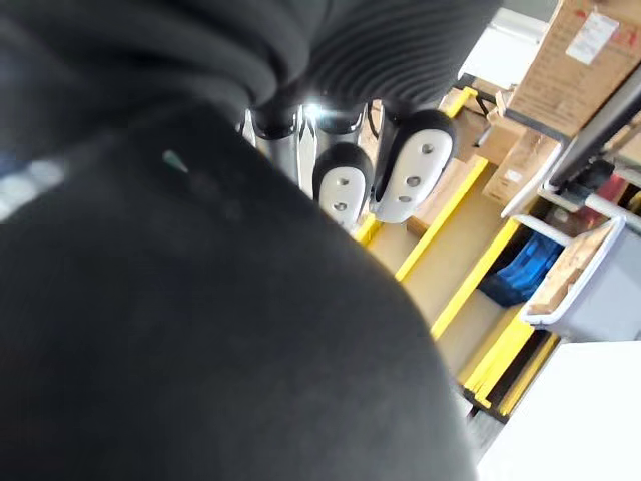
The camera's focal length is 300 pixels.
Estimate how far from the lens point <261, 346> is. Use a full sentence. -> Along the camera's viewing axis, point <261, 346> is 4.2 centimeters out.
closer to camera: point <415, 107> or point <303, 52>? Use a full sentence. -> Of point <415, 107> and point <303, 52>, the camera is closer to point <303, 52>.
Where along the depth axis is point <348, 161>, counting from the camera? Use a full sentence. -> Point <348, 161> is at a depth of 10.2 centimeters.
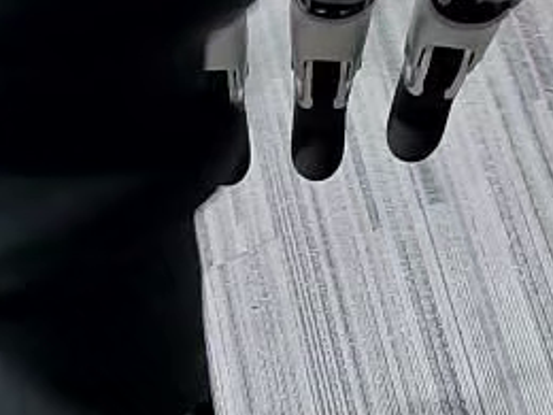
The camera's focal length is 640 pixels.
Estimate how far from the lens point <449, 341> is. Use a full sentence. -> Along the camera's viewing axis, point <449, 341> is 64.3 centimeters out.
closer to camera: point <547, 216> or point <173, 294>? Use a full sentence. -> Of point <547, 216> and point <173, 294>, the camera is closer to point <173, 294>.
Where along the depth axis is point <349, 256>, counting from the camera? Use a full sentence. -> Point <349, 256> is at a depth of 73.9 centimeters.
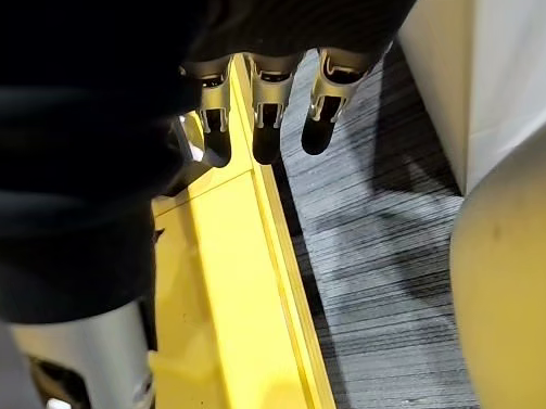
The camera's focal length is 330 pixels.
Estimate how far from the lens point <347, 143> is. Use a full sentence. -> Along the camera's viewing axis, point <347, 143> is 64.0 centimeters out.
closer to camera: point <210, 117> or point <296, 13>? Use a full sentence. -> Of point <210, 117> and point <296, 13>, the camera is closer to point <296, 13>.
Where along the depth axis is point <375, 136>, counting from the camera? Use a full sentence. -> Point <375, 136> is at a depth of 61.6 centimeters.
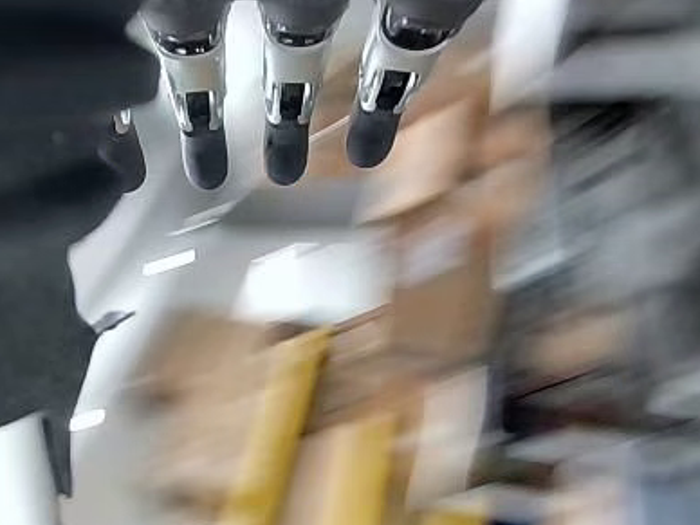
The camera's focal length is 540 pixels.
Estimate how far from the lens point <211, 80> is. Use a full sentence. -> Along the camera's viewing axis, point <211, 80> is 11.9 centimeters out.
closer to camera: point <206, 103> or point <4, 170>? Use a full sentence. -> Of point <206, 103> and point <4, 170>, the camera is closer to point <4, 170>.
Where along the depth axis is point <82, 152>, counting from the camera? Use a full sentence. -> Point <82, 152> is at a depth of 6.2 centimeters.
